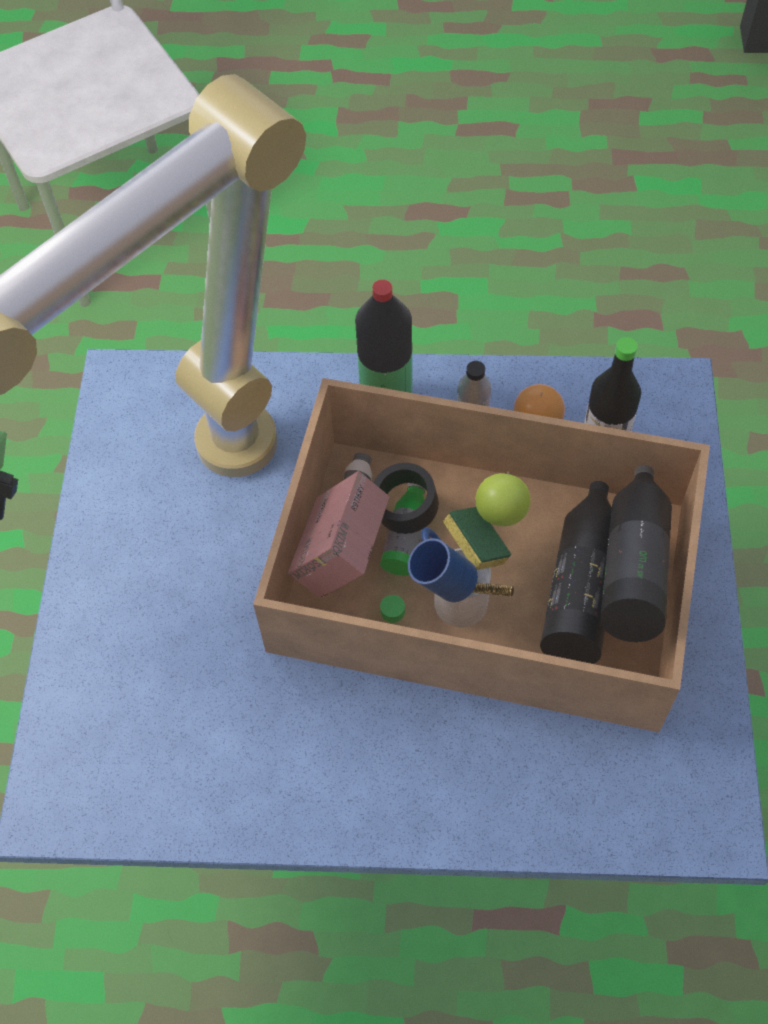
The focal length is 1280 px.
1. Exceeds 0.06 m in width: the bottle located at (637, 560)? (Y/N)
Y.
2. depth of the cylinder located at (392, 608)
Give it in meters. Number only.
1.96
